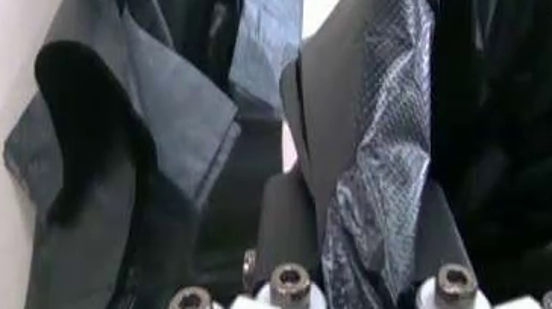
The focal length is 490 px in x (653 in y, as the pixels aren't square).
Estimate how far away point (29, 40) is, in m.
0.367
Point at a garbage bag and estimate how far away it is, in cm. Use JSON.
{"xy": [143, 147], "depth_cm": 31.8}
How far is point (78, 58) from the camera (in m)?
0.294
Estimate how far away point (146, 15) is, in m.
0.362
